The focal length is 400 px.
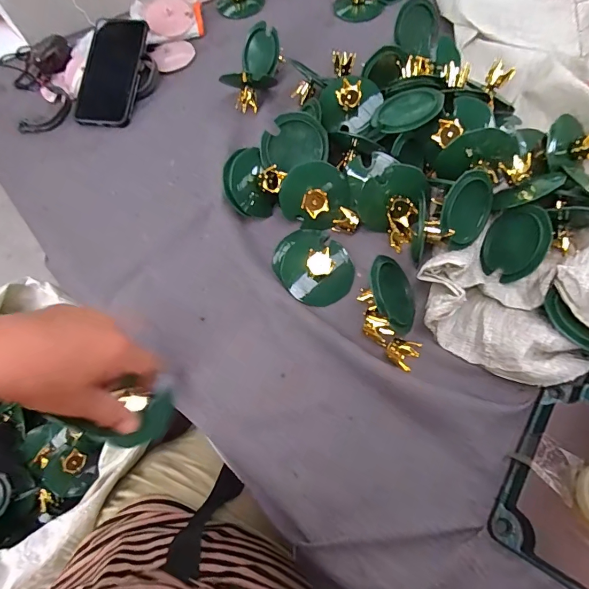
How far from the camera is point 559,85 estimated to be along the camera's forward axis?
441 millimetres

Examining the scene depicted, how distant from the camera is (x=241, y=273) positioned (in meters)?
0.426

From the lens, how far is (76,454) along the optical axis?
0.536 metres

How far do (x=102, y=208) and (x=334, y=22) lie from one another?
448 mm

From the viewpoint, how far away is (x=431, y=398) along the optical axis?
359 mm

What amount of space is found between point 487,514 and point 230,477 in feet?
0.859

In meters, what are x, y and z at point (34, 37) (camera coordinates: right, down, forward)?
(-0.377, -0.372, 0.580)

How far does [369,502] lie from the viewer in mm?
330

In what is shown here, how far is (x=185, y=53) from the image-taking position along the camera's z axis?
597 mm

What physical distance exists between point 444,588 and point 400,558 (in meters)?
0.036

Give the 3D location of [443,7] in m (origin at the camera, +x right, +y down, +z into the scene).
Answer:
(0.213, -0.412, 0.574)

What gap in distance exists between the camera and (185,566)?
1.128ft

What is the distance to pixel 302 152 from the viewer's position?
0.440m

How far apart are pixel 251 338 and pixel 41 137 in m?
0.414

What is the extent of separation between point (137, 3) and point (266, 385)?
636mm

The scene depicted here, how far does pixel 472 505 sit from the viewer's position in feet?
1.065

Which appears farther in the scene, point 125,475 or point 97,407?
point 125,475

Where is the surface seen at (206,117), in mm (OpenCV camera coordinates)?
(-118, -236, 536)

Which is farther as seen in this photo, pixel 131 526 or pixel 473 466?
pixel 131 526

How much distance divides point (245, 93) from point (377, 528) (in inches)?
19.79

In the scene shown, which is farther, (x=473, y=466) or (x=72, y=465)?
(x=72, y=465)

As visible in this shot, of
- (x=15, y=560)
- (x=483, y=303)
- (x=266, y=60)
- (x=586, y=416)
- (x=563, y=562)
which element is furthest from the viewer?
(x=266, y=60)

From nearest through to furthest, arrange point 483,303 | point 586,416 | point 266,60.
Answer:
1. point 586,416
2. point 483,303
3. point 266,60
